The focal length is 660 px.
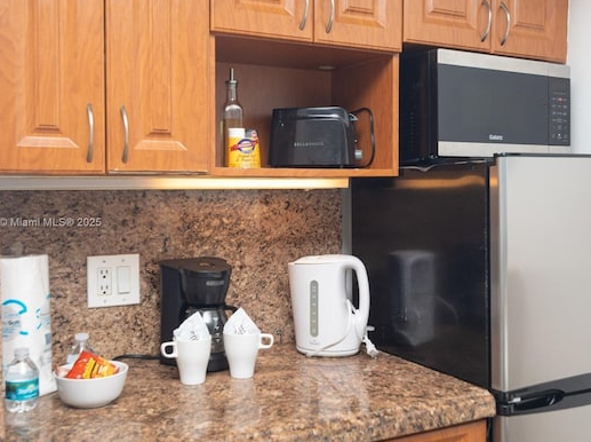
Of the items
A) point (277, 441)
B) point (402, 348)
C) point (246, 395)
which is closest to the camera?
point (277, 441)

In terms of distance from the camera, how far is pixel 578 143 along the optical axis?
78.1 inches

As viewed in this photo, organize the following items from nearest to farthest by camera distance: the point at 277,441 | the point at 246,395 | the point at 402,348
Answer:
the point at 277,441
the point at 246,395
the point at 402,348

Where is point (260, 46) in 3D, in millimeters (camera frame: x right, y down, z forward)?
(-90, -444, 1687)

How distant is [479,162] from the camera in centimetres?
154

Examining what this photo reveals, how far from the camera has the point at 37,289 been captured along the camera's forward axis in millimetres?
1509

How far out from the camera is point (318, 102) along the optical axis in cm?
203

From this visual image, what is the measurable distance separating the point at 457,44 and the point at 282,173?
0.61m

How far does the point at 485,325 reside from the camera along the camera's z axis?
154 cm

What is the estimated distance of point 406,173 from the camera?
1789 millimetres

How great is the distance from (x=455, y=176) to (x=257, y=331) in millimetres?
621

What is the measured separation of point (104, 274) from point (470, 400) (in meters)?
0.98

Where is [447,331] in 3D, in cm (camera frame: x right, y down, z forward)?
(38, 28, 166)

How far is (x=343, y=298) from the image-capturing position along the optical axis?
6.04ft

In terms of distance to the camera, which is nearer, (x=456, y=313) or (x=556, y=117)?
(x=456, y=313)

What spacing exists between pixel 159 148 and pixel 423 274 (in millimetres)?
754

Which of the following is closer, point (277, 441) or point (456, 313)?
point (277, 441)

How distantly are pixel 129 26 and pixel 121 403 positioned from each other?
0.82m

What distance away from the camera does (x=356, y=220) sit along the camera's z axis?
2.04 m

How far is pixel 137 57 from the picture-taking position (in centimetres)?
144

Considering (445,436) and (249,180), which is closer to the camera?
(445,436)

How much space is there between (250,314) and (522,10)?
1.18 m

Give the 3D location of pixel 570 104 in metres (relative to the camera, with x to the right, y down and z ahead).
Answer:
(0.83, -0.35, 1.99)
